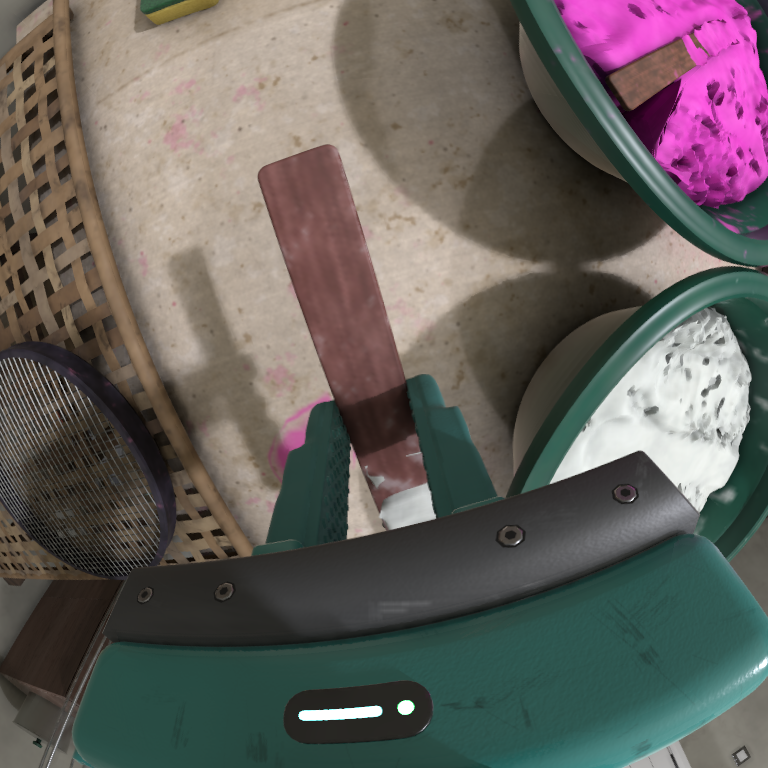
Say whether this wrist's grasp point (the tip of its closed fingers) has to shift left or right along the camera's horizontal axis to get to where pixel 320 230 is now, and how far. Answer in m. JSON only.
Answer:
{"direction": "left", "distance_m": 0.018}

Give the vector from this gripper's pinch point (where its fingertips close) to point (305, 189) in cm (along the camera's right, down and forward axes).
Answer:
(-2.3, -7.5, -3.6)

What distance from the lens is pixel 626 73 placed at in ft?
0.492

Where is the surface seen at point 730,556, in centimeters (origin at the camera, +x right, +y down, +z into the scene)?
(37.7, 18.8, 27.4)

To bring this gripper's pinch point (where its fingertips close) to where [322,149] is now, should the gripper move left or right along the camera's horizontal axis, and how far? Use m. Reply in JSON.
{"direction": "left", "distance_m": 0.018}

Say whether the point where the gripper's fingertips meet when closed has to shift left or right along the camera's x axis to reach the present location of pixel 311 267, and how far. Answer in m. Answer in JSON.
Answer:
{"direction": "left", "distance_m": 0.022}

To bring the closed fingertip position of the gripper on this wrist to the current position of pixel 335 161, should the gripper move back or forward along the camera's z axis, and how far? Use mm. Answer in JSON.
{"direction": "back", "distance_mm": 39}

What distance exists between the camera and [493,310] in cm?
31.9

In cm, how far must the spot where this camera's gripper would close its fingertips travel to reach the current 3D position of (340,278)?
5.3

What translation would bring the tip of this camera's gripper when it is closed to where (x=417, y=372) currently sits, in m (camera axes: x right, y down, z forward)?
(0.032, -0.020, 0.184)

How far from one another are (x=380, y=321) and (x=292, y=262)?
3.7cm

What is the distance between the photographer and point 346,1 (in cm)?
21.1

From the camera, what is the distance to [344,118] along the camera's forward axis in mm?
255

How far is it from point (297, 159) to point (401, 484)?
0.132 metres

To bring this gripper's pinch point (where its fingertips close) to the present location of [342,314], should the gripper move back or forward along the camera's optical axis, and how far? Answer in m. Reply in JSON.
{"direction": "back", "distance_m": 0.019}

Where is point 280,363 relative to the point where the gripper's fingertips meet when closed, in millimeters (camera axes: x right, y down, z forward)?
(-86, -28, 174)

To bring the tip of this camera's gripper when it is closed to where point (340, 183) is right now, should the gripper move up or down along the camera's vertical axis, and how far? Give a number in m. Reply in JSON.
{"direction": "up", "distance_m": 0.076}

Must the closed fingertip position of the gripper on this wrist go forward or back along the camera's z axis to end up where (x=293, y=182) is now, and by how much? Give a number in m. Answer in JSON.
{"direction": "back", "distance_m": 0.037}

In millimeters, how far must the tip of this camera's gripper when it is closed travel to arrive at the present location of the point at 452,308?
190

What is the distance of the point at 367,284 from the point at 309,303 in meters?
0.021
